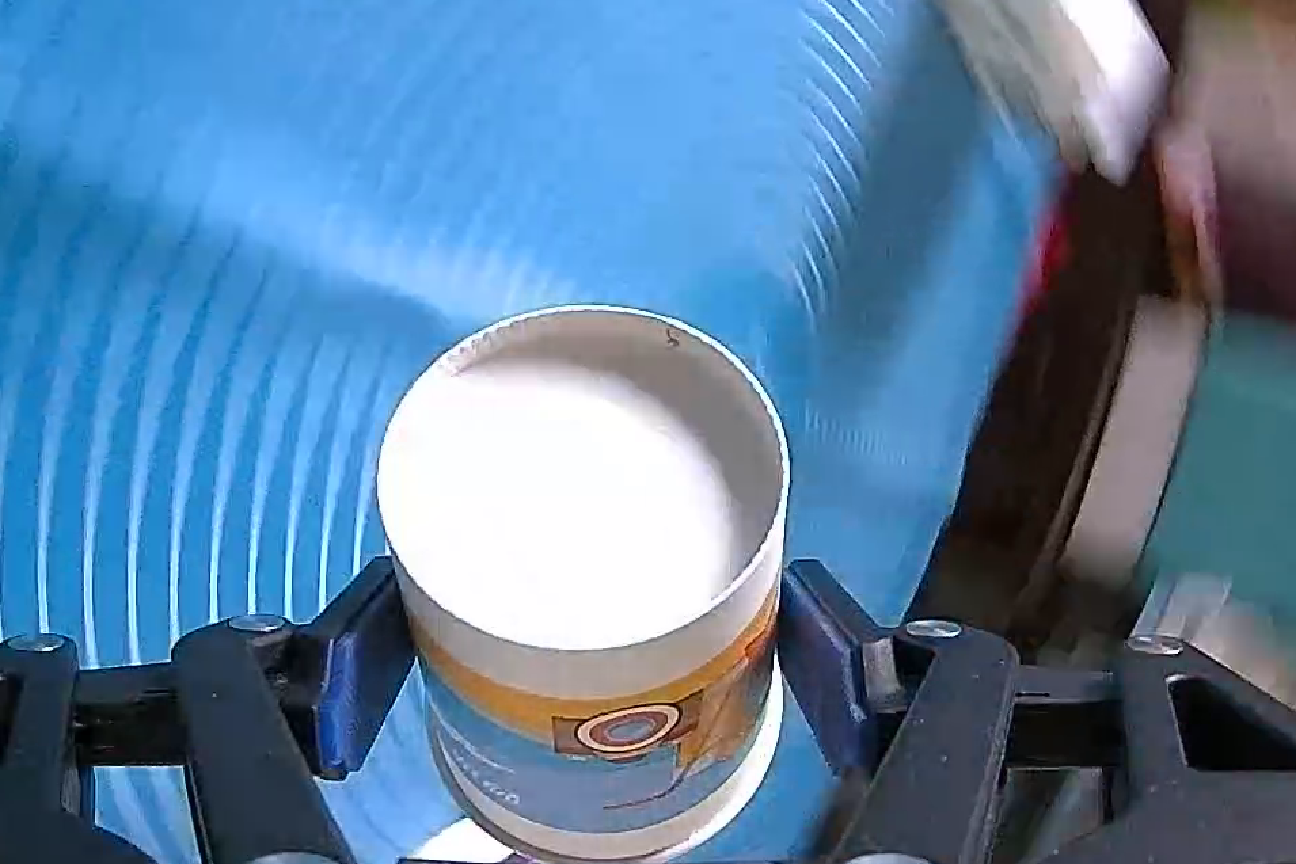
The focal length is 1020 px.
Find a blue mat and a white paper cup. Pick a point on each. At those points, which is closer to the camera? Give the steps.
Blue mat: at (60, 79), depth ~ 14.7 cm
White paper cup: at (589, 567), depth ~ 10.4 cm
Comparison: 10.4 < 14.7
Closer to the camera: white paper cup
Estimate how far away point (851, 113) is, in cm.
38.1
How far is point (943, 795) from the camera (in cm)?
6.7
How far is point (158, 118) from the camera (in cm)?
16.4
